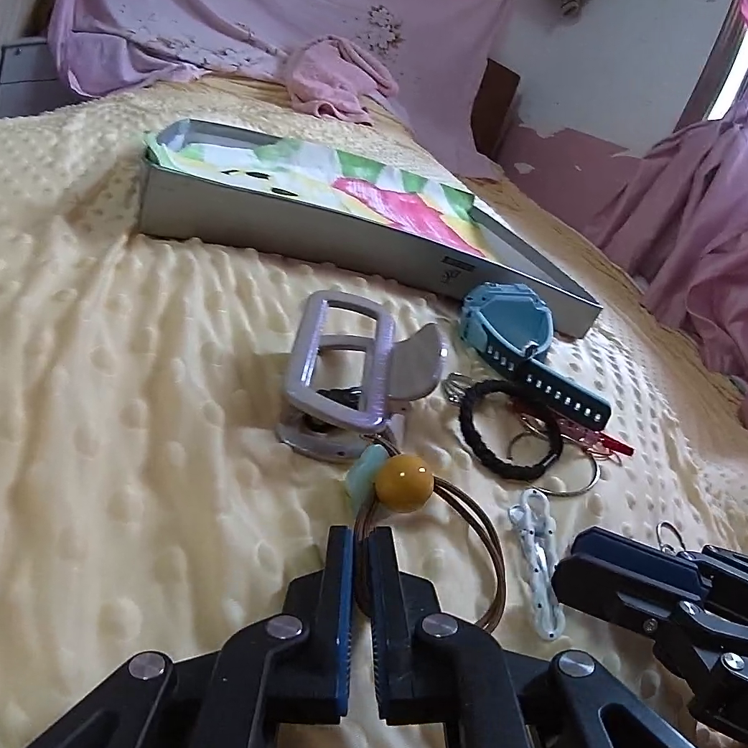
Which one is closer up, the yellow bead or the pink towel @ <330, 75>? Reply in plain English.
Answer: The nearer one is the yellow bead.
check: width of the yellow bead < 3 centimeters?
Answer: yes
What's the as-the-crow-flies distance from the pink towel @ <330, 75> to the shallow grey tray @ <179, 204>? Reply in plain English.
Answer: approx 117 centimeters
